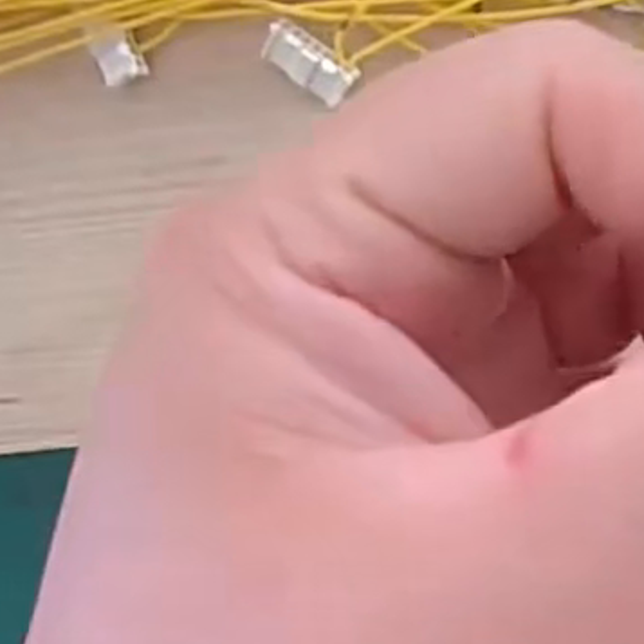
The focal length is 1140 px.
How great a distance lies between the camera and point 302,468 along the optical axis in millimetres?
99

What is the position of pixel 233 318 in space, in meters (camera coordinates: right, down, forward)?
(-0.008, 0.000, 0.107)

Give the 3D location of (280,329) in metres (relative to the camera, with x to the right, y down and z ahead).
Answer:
(-0.004, 0.001, 0.107)

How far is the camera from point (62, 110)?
0.255m

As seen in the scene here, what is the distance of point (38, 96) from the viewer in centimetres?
25.4

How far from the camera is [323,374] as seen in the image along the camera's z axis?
10.6cm

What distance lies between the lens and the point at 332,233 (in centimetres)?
10.9

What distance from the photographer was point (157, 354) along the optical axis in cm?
10.9

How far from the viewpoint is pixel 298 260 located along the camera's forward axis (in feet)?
0.355

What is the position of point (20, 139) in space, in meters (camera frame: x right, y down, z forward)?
(-0.068, -0.041, 0.260)

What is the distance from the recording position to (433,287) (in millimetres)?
112

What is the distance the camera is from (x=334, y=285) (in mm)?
109
